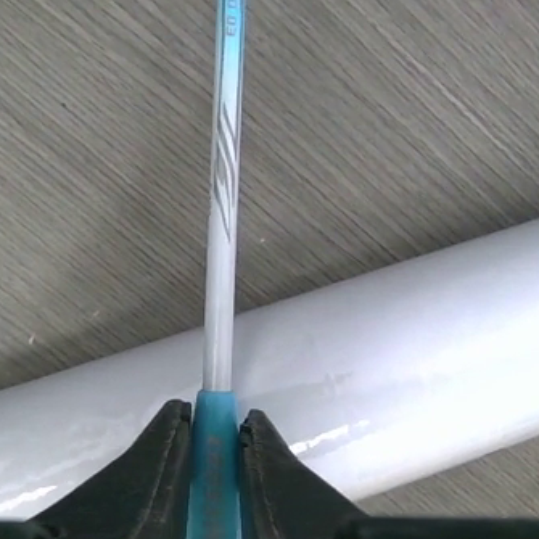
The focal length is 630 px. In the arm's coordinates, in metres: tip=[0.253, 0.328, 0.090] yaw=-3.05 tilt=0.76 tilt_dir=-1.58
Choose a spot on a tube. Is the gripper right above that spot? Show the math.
Tube: pixel (417, 367)
Spot straight below the gripper: (212, 419)
Error right in the picture ~ 0.057 m
Error up in the picture ~ 0.010 m
Picture right, in the arm's axes = (cos(yaw), sin(yaw)) = (cos(-3.05), sin(-3.05)) = (-0.996, -0.091)
Picture up, in the arm's axes = (-sin(yaw), cos(yaw)) = (0.091, -0.996)
Move = error right * picture right + error up * picture up = 0.057 * (-0.996, -0.091) + 0.010 * (0.091, -0.996) = (-0.056, -0.015) m
Goal = tip + move = (0.253, 0.328) + (-0.056, -0.015) = (0.197, 0.313) m
Length of the move = sqrt((-0.056)**2 + (-0.015)**2) = 0.058 m
Lined up (within 0.02 m)? 0.058 >= 0.02, so no
